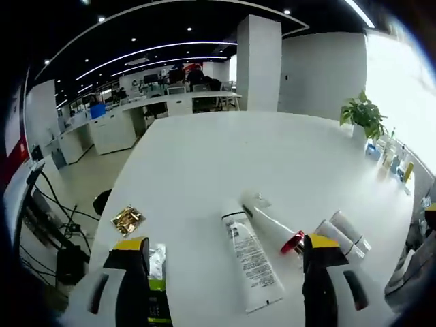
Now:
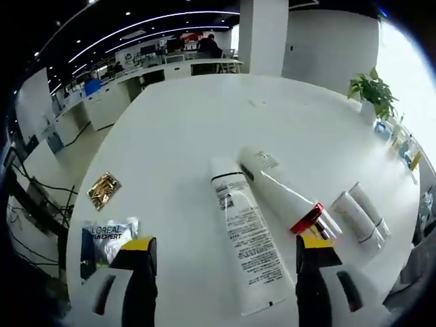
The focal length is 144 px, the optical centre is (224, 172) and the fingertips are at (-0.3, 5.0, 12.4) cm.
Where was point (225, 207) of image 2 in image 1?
[232, 236]
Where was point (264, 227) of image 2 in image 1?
[260, 249]
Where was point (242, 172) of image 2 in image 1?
[244, 211]
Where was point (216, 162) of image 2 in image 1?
[225, 204]
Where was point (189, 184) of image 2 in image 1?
[203, 220]
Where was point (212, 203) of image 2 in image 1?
[222, 235]
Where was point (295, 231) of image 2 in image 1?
[283, 251]
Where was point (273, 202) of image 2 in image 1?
[266, 232]
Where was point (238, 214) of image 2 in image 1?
[242, 240]
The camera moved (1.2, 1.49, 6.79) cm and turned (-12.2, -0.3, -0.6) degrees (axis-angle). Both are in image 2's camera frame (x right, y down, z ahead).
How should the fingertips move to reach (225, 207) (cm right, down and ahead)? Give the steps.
Match in image 1: (232, 236)
Lens distortion: small
With the camera's turn undone = (232, 236) rotated by (12.2, 0.3, 0.6) degrees = (232, 202)
Disparity in x = 232 − 225 = 7 px, too small to triangulate
Estimated depth ≈ 14.6 cm
Right of the camera = (x − centre x) × depth ÷ focal length = (225 − 224) × 14.6 ÷ 144 = 0.1 cm
Down from the camera = (y − centre y) × depth ÷ focal length = (207 − 172) × 14.6 ÷ 144 = 3.5 cm
Offset = (right, down, depth) − fingertips = (0.1, 3.5, 14.6) − (-0.3, 5.0, 12.4) = (0.4, -1.5, 2.2) cm
Would the fingertips close on that exact spot? no
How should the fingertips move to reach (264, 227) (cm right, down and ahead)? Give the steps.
Match in image 1: (260, 249)
Lens distortion: too large to triangulate
Estimated depth ≈ 13.3 cm
Right of the camera ≈ 4.0 cm
Down from the camera ≈ 5.6 cm
Offset = (right, down, depth) − fingertips = (4.0, 5.6, 13.3) − (-0.3, 5.0, 12.4) = (4.3, 0.6, 0.9) cm
Would the fingertips close on that exact spot? maybe
